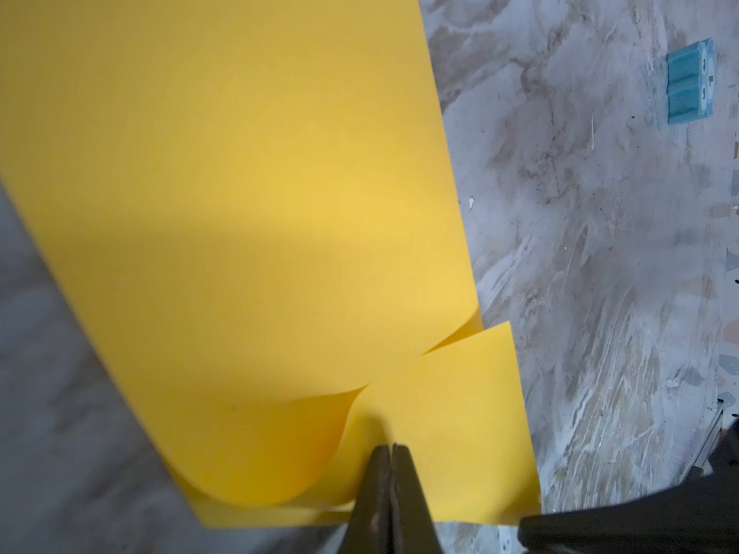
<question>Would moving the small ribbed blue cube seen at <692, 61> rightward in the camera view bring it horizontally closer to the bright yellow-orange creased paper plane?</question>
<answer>no</answer>
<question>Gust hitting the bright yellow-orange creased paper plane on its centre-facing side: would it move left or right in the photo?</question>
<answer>left</answer>
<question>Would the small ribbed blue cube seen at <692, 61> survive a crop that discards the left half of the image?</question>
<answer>yes</answer>
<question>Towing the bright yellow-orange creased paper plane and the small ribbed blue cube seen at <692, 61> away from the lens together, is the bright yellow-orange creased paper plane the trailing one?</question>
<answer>yes</answer>
